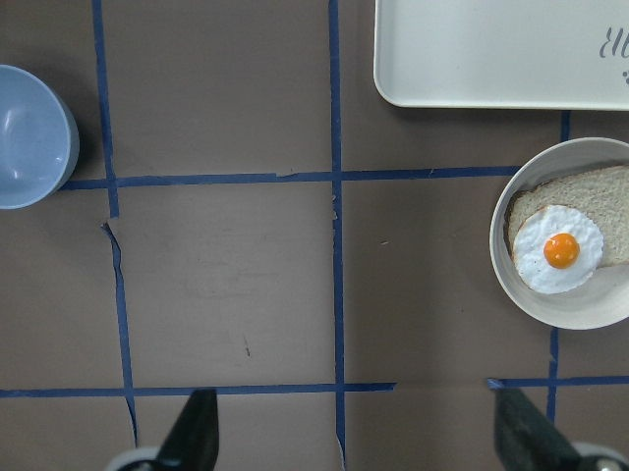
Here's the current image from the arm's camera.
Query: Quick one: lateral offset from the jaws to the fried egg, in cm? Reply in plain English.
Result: 22.7 centimetres to the right, more or less.
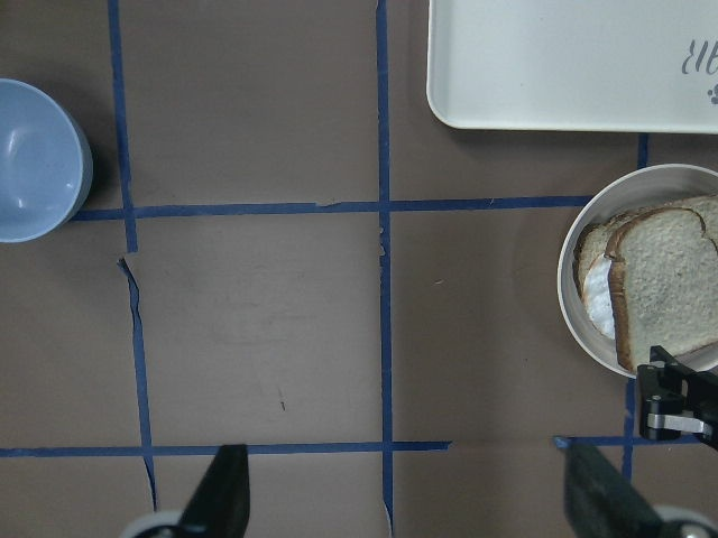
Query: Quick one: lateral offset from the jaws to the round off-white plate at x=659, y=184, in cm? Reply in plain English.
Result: 25.4 centimetres to the right, more or less.
